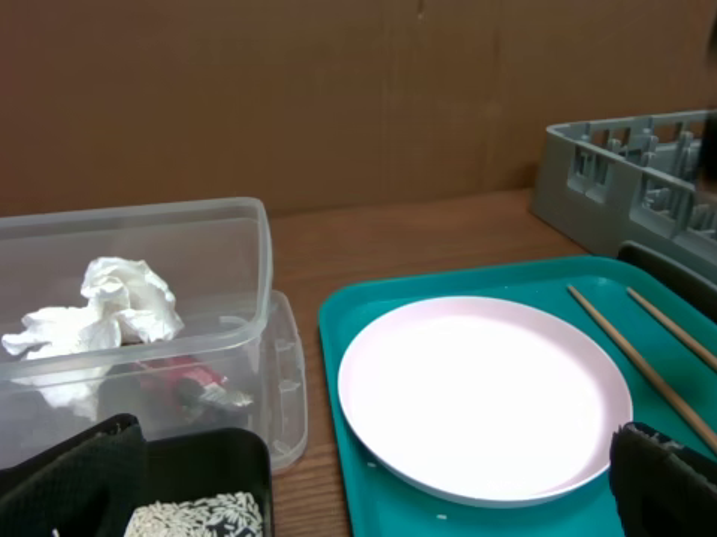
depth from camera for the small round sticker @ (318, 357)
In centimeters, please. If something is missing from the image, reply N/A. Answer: N/A
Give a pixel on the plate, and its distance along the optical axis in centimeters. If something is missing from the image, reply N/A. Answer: (477, 391), 32.8 centimetres
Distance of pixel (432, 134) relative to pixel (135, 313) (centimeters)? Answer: 42.3 centimetres
